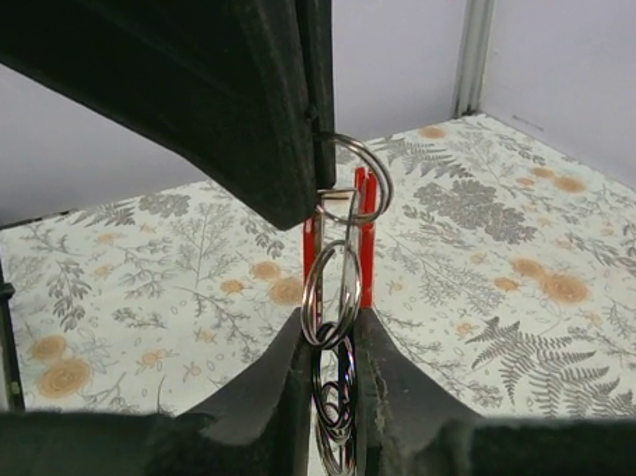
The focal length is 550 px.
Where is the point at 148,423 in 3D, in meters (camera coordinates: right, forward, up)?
(-0.011, 0.034, -0.012)

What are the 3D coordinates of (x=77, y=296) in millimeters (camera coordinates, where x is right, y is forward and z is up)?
(-223, 513, -55)

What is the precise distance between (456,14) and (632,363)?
602 mm

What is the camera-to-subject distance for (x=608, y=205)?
64.6 centimetres

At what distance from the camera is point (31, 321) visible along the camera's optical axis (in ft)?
1.592

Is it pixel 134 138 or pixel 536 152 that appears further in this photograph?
pixel 536 152

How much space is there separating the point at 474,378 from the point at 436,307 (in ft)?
0.282

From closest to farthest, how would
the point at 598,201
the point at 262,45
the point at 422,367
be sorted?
the point at 262,45 → the point at 422,367 → the point at 598,201

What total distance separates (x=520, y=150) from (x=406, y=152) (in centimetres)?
16.6

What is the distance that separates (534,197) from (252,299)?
0.375 m

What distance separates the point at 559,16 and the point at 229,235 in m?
0.538

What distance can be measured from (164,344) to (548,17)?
2.182 ft

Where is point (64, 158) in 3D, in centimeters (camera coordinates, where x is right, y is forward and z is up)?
(-30.5, 67.0, 9.6)

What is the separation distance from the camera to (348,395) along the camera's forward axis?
119 millimetres

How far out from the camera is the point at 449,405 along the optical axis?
0.265ft

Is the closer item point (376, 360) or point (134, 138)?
point (376, 360)

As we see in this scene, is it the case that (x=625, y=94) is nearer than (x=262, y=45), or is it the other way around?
(x=262, y=45)

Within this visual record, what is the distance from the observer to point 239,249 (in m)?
0.573

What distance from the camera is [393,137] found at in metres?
0.802

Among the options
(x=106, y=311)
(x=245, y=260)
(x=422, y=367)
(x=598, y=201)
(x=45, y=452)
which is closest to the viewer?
(x=45, y=452)

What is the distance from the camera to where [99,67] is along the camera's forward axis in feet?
0.331

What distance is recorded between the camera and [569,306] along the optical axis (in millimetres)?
499

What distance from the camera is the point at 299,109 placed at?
0.101m
